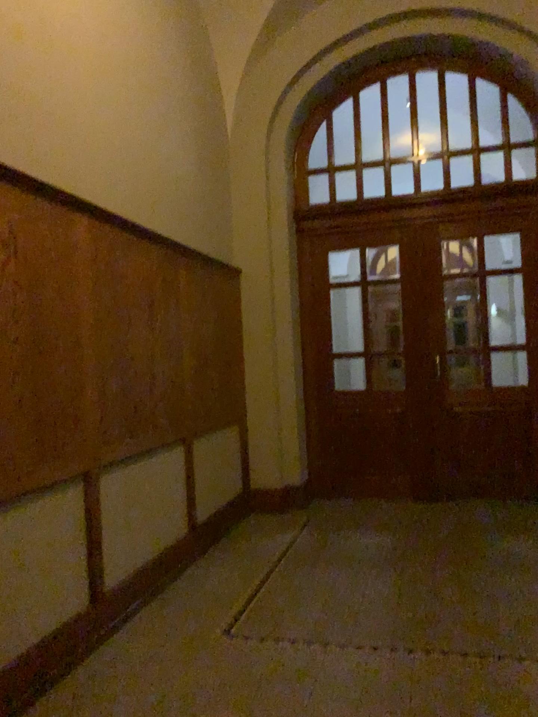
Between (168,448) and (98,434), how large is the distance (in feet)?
2.96

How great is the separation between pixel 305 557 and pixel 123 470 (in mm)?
1534

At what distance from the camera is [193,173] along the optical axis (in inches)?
189

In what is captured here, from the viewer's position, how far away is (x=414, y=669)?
2.66m

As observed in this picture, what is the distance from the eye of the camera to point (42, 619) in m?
2.68

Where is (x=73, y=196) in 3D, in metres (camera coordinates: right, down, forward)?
(-0.99, -0.78, 3.05)

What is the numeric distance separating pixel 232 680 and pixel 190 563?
5.24ft

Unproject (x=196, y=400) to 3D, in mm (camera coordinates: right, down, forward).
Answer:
(-532, 370, 4461)

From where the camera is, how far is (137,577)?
11.5 ft

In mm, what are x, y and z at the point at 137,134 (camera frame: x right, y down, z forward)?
(-833, -1380, 3838)

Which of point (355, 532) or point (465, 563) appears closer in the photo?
point (465, 563)

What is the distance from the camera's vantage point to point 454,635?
9.71ft

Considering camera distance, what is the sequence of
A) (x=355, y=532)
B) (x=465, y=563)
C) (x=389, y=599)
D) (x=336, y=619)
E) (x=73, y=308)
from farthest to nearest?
(x=355, y=532) > (x=465, y=563) > (x=389, y=599) > (x=336, y=619) > (x=73, y=308)

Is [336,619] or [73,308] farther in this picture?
[336,619]

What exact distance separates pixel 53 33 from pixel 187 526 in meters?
3.13

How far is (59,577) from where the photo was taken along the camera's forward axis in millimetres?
2805

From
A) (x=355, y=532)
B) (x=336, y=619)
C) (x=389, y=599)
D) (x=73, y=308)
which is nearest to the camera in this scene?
(x=73, y=308)

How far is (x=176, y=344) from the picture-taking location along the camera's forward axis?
13.6ft

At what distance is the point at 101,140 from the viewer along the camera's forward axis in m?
3.38

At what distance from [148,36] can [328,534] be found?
3880 mm

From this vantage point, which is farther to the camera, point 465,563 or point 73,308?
point 465,563

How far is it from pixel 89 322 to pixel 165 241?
115 cm

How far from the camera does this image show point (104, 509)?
3207mm
